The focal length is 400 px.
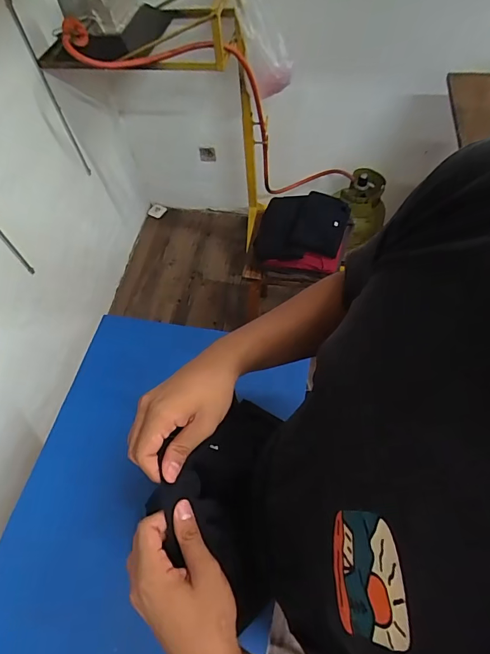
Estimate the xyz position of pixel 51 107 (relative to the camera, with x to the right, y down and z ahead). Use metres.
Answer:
(-0.644, -0.728, 1.341)

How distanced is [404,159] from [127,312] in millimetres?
1373

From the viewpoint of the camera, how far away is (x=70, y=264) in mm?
1783

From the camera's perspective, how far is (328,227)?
4.120ft

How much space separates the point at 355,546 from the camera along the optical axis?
28.4cm

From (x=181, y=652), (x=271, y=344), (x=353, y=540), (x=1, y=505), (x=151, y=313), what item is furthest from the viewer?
(x=151, y=313)

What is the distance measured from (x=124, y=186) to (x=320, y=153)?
89.1 centimetres

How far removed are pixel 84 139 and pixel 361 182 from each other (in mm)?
1126

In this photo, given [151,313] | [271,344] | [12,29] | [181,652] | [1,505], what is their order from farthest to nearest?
[151,313], [1,505], [12,29], [271,344], [181,652]

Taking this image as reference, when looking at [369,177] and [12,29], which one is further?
[369,177]

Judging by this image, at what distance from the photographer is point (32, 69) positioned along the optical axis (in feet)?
4.06

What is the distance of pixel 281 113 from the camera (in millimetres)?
1482

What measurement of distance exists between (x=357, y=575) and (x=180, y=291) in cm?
178.0

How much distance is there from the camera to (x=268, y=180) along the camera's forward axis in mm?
1797

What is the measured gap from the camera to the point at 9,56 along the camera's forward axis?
1.18 meters

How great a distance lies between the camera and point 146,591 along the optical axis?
0.34m

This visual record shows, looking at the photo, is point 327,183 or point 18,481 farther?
point 327,183

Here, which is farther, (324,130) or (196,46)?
(324,130)

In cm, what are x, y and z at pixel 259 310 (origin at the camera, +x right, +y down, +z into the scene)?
(6.7, -7.4, 182.1)

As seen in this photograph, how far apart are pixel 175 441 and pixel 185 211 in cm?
196.1

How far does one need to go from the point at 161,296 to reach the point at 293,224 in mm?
868

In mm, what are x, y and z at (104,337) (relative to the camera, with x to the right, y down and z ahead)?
(-306, 24, 882)

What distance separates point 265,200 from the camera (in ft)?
6.61
